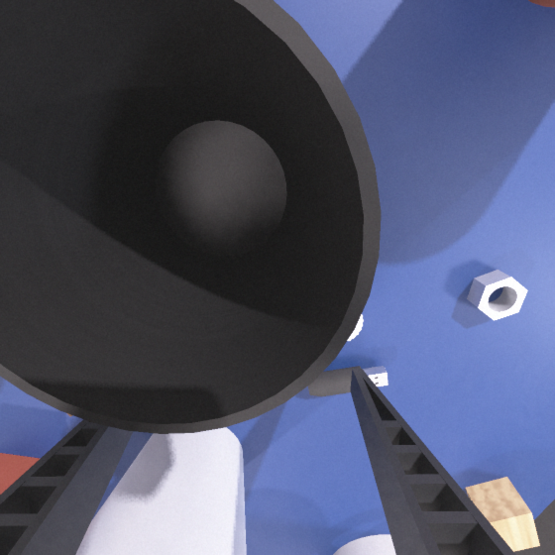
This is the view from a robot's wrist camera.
> Need depth of the plug at (342, 381) from the camera.
Around 6.5 inches
> Looking at this photo, would you say the point at (432, 408) is nearer to the camera than the nut at (505, 298)? Yes or no?
No
> How far away does the block at (505, 512) sit from the point where this was shot?
Around 7.4 inches
> Report the point-to-point distance between the cup at (175, 210) and the block at (505, 512).
Around 9.8 inches
> Not the pixel distance, the real one: how far is the point at (432, 408) from the nut at (505, 298)?
Around 2.9 inches
> Estimate, in the real 3D scene, the distance from the plug at (342, 381) to the point at (257, 342).
Around 3.6 inches
> What is the true 3D distance from the point at (437, 16) to the point at (518, 479)?
Around 10.1 inches
